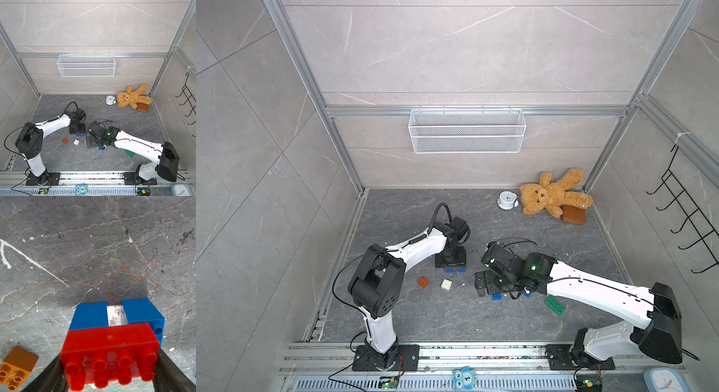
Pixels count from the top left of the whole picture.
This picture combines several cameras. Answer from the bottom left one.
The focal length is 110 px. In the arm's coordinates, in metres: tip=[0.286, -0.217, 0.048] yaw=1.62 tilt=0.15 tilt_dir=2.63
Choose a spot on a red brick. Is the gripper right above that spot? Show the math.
Red brick: pixel (108, 338)
Where the gripper would land: (112, 352)
Gap right in the image ≈ -0.003 m
Gap up in the image ≈ 0.025 m
Image right, in the arm's axes = (cos(yaw), sin(yaw)) = (cos(1.62), sin(1.62)) = (-0.049, 0.999)
Image up, in the arm's axes = (-sin(yaw), cos(yaw)) = (-0.999, -0.049)
Move = gap right × image right + gap up × image up = -0.003 × (-0.049, 0.999) + 0.025 × (-0.999, -0.049) = (-0.025, -0.004) m
Goal = tip + move = (0.286, -0.217) + (-0.025, -0.004) = (0.261, -0.221) m
Length of the move = √((-0.025)² + (-0.004)²) = 0.025 m
Lined up (within 0.02 m)? 0.025 ≥ 0.02, so no
